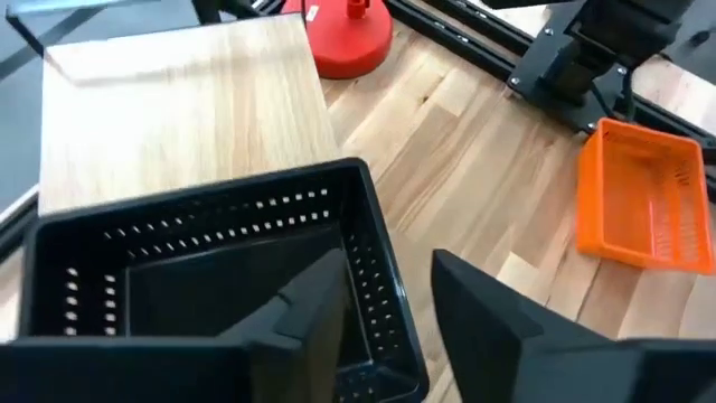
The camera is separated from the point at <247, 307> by 21 cm.
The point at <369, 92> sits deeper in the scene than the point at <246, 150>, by 21 cm.
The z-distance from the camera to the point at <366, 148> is 43 cm.
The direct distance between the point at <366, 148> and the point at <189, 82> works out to 21 cm.
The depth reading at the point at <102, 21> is 151 cm.
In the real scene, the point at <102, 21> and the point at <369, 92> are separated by 165 cm, point to point.
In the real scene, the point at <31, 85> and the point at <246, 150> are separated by 168 cm, point to point.
